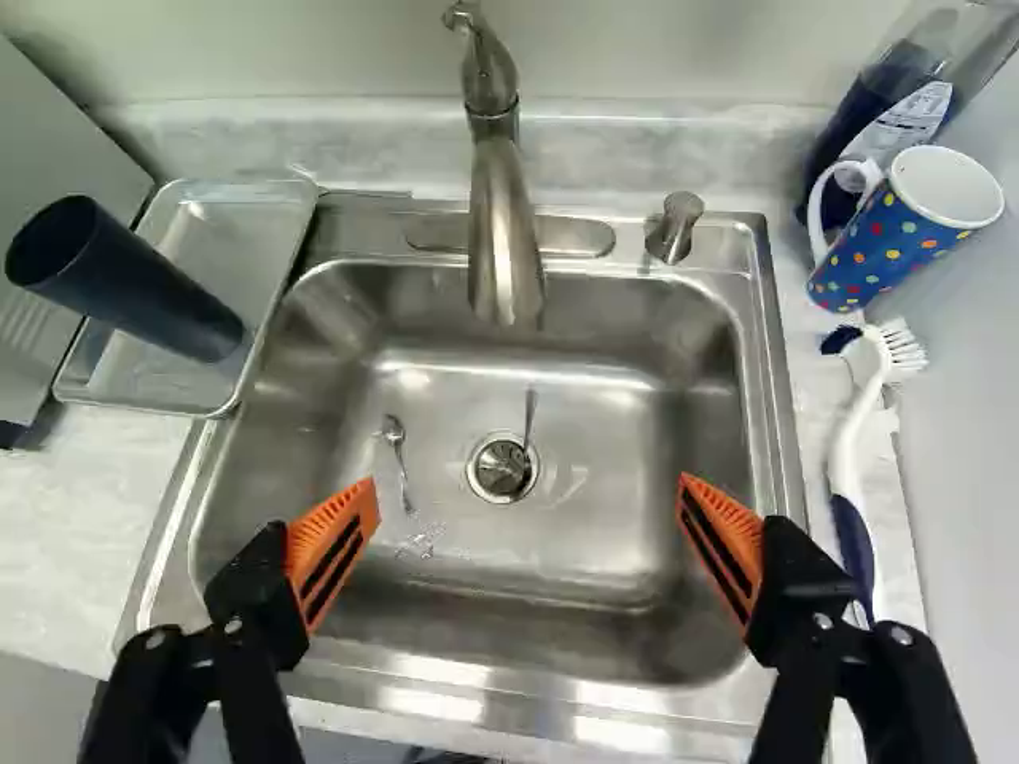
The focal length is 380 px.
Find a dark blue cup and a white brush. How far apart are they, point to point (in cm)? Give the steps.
Dark blue cup: at (118, 274), depth ≈ 31.0 cm
White brush: at (860, 417), depth ≈ 34.1 cm
Difference across the image ≈ 65.4 cm
Depth difference = 34.1 − 31.0 = 3.1 cm
Straight-line distance = √(difference across the image² + depth difference²) = √(65.4² + 3.1²) = 65.5 cm
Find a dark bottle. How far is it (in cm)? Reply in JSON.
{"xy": [873, 110], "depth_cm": 30.5}
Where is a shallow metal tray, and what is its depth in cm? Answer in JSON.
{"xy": [201, 382], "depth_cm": 42.8}
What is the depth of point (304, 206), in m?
0.494
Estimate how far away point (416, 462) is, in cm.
59.9
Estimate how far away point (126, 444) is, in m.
0.407
